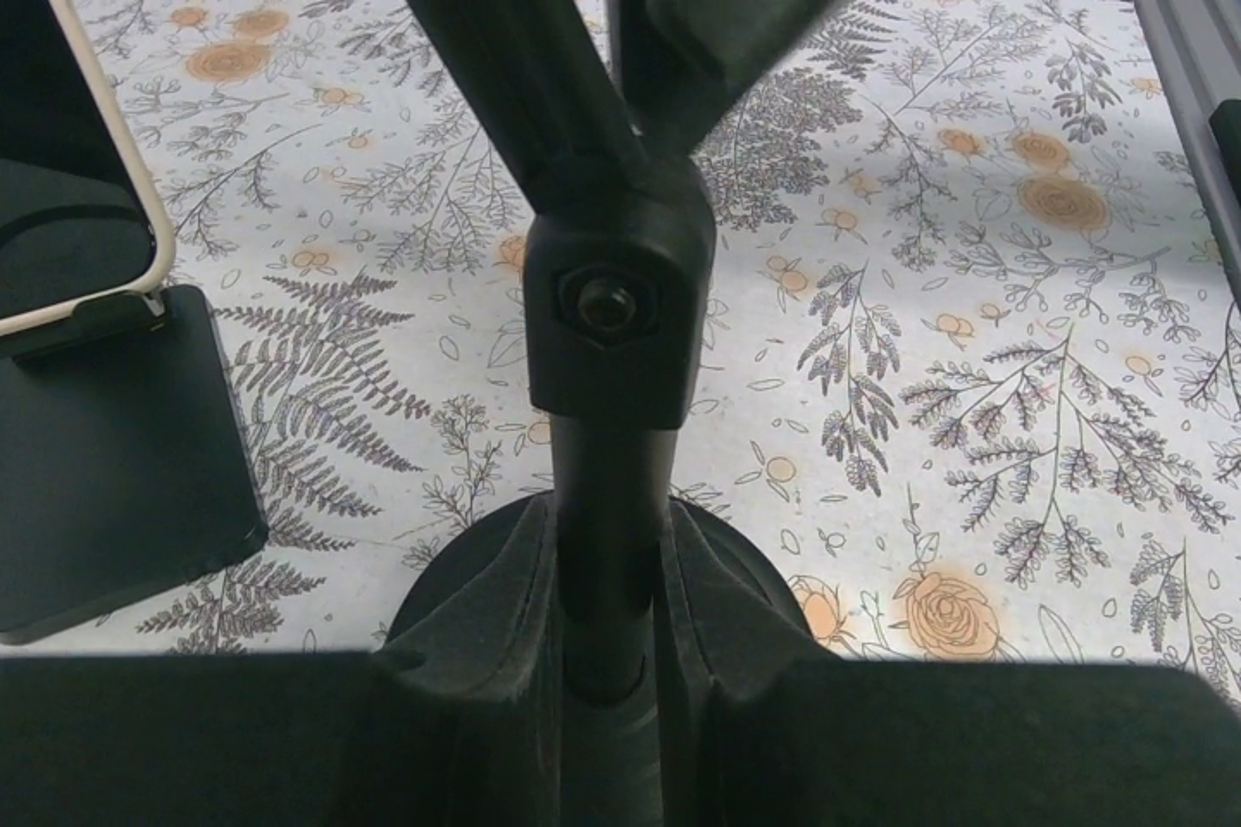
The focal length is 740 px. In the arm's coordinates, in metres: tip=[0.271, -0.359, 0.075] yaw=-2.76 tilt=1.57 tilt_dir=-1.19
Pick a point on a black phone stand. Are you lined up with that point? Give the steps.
Black phone stand: pixel (114, 483)
Spot straight below the gripper: (616, 514)
Error right in the picture ≈ -0.144 m
Error up in the picture ≈ 0.042 m
Picture right, in the arm's axes = (cos(yaw), sin(yaw)) = (cos(-2.76), sin(-2.76)) = (-0.928, -0.372)
Picture up, in the arm's axes = (-sin(yaw), cos(yaw)) = (0.372, -0.928)
Move = error right × picture right + error up × picture up = -0.144 × (-0.928, -0.372) + 0.042 × (0.372, -0.928) = (0.149, 0.015) m
Goal = tip + move = (0.271, -0.359) + (0.149, 0.015) = (0.420, -0.344) m
Length of the move = √(0.149² + 0.015²) = 0.150 m
Lined up (within 0.02 m)? 0.150 ≥ 0.02, so no
